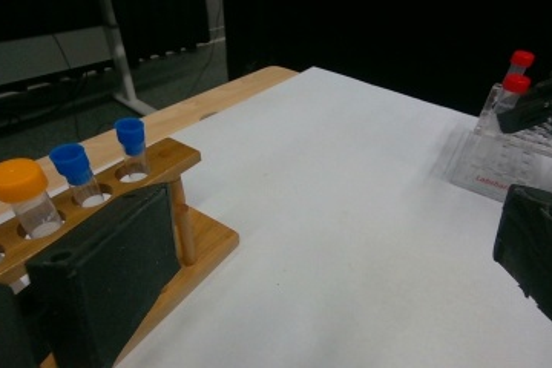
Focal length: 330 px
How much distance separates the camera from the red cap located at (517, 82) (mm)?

309 mm

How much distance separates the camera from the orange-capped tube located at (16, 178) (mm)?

153 mm

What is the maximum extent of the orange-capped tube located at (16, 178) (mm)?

42 mm

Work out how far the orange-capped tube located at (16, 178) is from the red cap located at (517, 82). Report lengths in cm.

38.0 cm

